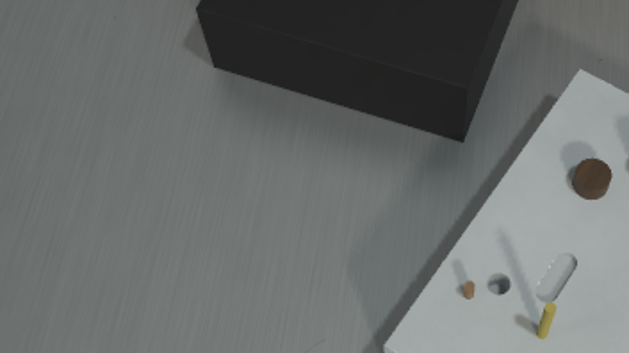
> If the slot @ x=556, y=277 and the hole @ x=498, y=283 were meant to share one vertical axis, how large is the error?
3.2 centimeters
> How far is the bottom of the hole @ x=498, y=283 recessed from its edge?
1.6 centimeters
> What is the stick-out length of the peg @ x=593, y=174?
1.2 centimeters
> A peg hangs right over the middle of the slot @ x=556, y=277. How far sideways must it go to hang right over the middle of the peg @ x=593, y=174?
6.2 centimeters
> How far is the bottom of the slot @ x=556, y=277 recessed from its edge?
0.4 centimeters
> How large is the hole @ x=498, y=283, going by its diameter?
1.3 centimeters
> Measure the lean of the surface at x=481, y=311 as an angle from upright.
90 degrees
